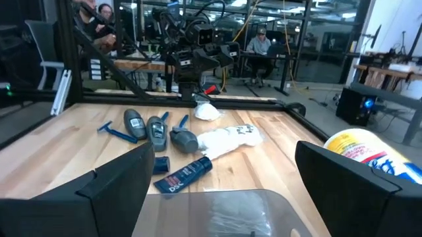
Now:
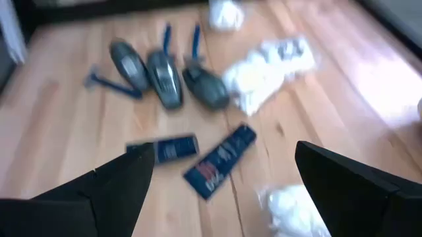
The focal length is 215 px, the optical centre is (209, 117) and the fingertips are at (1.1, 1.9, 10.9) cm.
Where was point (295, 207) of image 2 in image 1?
[231, 198]
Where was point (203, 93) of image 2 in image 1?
[180, 138]
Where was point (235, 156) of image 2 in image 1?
[195, 173]
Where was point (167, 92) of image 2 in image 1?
[156, 138]
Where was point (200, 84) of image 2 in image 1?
[180, 134]
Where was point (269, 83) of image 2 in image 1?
[227, 144]
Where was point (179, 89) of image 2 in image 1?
[165, 140]
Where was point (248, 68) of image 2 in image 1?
[215, 134]
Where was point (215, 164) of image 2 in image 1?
[179, 177]
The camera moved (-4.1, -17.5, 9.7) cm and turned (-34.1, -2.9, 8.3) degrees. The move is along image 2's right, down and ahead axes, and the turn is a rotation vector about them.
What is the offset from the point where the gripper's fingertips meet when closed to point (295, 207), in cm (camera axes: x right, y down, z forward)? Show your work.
Same point in image 1: (231, 198)
Lens distortion: small
Without the rotation = (231, 198) rotated by (34.1, 2.9, -8.3) degrees = (243, 61)
Disparity in y = 61 − 207 = -146 px
Pixels from centre = 61 − 117 = -56 px
Depth = (focal length × move down − pixels from centre × move ahead) ÷ disparity = (215 × (-17.5) − (-56) × 9.7) ÷ (-146) = (-3762.5 − (-543.2)) ÷ (-146) = -3219.3 ÷ (-146) = 22.1 cm
Right of the camera = (x − centre x) × depth ÷ focal length = (295 − 209) × 22.1 ÷ 215 = 8.8 cm
Down from the camera = (y − centre y) × depth ÷ focal length = (207 − 117) × 22.1 ÷ 215 = 9.3 cm
Offset = (right, down, depth) − fingertips = (8.8, 9.3, 22.1) − (1.1, 1.9, 10.9) = (7.7, 7.4, 11.2) cm
Is that point where the fingertips would close? no
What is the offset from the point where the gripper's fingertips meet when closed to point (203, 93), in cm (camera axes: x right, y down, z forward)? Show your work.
Same point in image 1: (180, 138)
Lens distortion: small
Without the rotation = (180, 138) rotated by (34.1, 2.9, -8.3) degrees = (182, 5)
Disparity in y = 5 − 93 = -88 px
Pixels from centre = 5 − 117 = -112 px
Depth = (focal length × move down − pixels from centre × move ahead) ÷ disparity = (215 × (-17.5) − (-112) × 9.7) ÷ (-88) = (-3762.5 − (-1086.4)) ÷ (-88) = -2676.1 ÷ (-88) = 30.4 cm
Right of the camera = (x − centre x) × depth ÷ focal length = (203 − 209) × 30.4 ÷ 215 = -0.8 cm
Down from the camera = (y − centre y) × depth ÷ focal length = (93 − 117) × 30.4 ÷ 215 = -3.4 cm
Offset = (right, down, depth) − fingertips = (-0.8, -3.4, 30.4) − (1.1, 1.9, 10.9) = (-1.9, -5.3, 19.5) cm
Is that point where the fingertips would close? no
